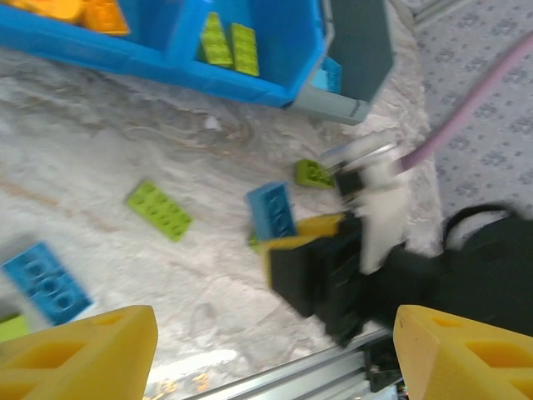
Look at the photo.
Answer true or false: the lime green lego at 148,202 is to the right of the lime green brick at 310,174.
false

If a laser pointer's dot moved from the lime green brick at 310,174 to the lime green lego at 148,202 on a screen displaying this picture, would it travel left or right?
left

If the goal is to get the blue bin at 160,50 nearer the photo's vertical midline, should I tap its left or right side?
left

